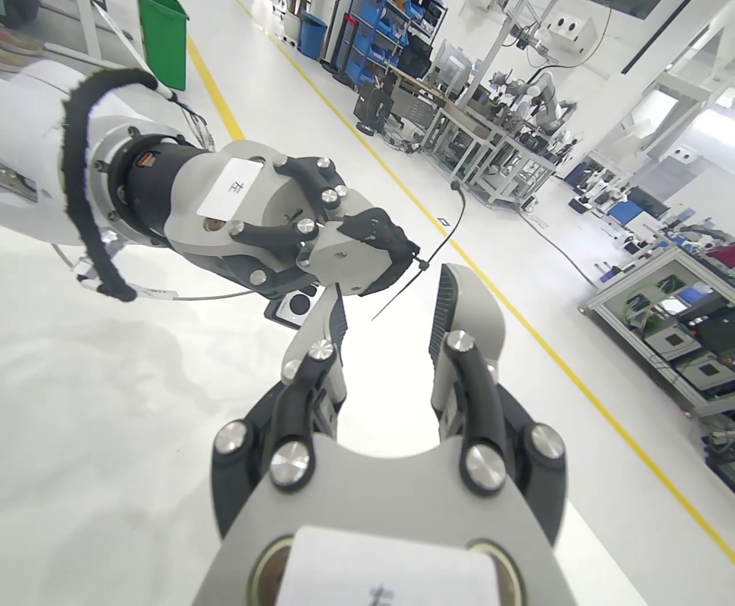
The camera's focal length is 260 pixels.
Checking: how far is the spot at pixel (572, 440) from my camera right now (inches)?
56.2 inches.
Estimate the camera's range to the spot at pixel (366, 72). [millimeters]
Approximately 4292 millimeters.
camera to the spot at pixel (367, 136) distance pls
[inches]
That's 129.6 inches.
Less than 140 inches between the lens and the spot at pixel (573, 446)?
yes
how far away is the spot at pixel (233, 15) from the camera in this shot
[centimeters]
Roughly 385.2 centimeters.
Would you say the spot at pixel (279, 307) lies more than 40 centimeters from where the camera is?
no
